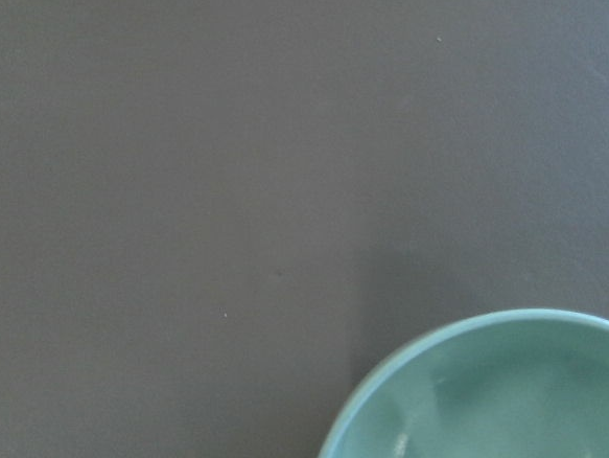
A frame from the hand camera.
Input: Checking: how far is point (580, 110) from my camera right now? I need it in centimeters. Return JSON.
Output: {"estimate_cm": 20}
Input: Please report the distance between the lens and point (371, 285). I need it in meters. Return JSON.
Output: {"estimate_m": 0.19}
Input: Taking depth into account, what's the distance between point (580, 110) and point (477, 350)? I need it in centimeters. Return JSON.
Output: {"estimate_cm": 11}
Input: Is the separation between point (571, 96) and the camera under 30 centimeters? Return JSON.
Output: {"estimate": true}
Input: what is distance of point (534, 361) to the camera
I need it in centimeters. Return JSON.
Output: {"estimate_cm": 18}
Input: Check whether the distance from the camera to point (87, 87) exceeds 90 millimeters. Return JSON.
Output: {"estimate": true}
